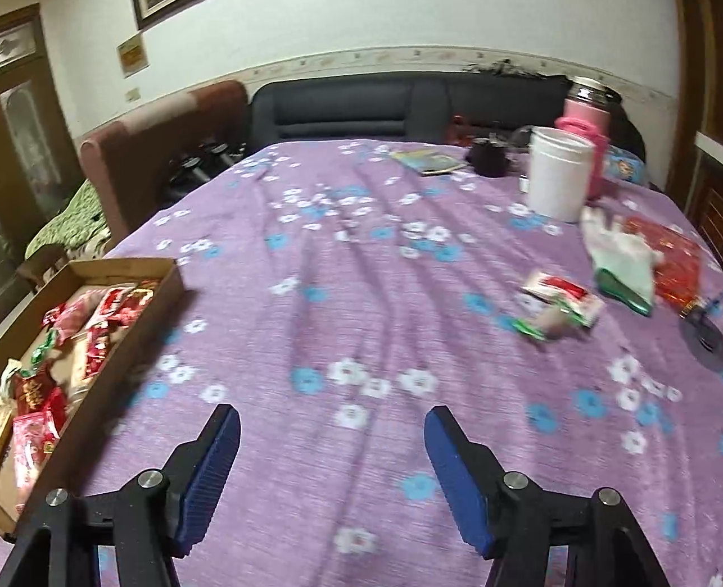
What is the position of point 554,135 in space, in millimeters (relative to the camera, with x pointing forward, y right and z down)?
(353, 246, -202)

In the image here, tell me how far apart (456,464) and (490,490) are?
1.6 cm

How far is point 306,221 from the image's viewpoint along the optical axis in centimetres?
41.5

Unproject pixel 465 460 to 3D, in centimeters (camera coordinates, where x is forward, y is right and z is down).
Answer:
(8.1, 2.9, 4.4)

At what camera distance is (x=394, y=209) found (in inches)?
16.56

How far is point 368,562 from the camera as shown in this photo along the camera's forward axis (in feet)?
0.455

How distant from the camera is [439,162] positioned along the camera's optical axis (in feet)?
1.783

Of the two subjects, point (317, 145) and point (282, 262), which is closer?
point (282, 262)

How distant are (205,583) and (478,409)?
19.9 cm

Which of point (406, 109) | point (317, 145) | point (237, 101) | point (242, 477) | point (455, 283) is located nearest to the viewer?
point (242, 477)

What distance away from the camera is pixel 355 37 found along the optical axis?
1.372 metres

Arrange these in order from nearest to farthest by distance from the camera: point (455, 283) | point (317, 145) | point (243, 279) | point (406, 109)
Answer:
point (455, 283) < point (243, 279) < point (317, 145) < point (406, 109)

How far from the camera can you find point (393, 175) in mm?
515

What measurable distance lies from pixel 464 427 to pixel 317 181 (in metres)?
0.440

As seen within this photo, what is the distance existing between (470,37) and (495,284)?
155.1cm

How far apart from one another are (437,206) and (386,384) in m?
0.267

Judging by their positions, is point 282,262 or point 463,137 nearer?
point 282,262

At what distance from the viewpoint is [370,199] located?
450 millimetres

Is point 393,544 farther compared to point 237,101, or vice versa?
point 237,101

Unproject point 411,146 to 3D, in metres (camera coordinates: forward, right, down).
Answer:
(0.623, 0.100, -0.286)

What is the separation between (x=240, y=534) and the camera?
0.151 metres

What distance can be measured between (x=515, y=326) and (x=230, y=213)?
0.397m

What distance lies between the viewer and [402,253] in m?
0.342
